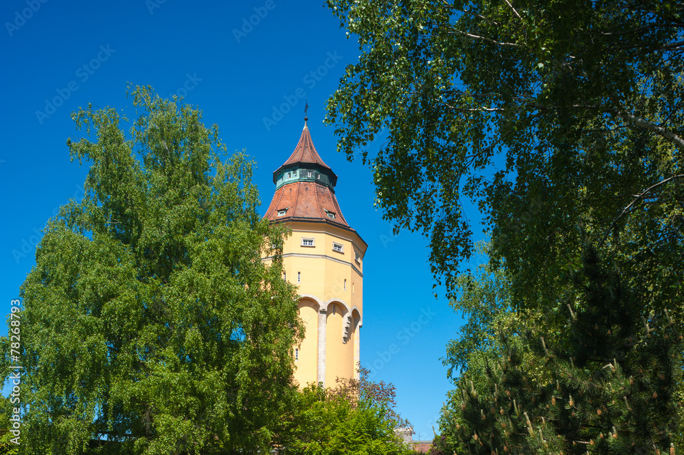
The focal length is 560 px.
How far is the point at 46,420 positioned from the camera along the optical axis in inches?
644

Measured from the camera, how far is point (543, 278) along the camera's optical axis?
11.5 metres

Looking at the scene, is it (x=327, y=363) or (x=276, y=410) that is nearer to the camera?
(x=276, y=410)

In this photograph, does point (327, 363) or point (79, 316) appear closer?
point (79, 316)

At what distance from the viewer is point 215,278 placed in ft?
55.7

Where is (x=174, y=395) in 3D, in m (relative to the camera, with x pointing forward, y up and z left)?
(15.65, -4.72, 4.73)

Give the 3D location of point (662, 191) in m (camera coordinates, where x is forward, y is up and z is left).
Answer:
(10.84, 0.71, -6.25)

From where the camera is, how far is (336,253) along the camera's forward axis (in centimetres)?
3531

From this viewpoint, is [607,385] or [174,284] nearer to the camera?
[607,385]

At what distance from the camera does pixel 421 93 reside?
12.0 meters

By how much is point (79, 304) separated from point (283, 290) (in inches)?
252

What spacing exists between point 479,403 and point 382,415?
11627mm

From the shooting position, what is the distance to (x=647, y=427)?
25.1 feet

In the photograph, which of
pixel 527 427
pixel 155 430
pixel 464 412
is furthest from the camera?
pixel 155 430

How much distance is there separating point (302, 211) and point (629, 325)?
93.3 ft

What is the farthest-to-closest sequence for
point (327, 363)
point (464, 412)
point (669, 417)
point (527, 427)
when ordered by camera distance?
point (327, 363) → point (464, 412) → point (527, 427) → point (669, 417)

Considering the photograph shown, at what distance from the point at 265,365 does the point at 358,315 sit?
18.2 meters

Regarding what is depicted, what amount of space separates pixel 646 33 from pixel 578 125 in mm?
2483

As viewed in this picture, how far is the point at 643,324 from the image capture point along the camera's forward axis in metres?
8.53

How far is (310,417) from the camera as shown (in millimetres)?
22125

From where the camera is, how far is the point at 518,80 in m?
12.4

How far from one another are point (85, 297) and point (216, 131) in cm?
899

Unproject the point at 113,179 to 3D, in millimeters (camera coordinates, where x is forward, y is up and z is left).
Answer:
(20141, 1734, 8287)
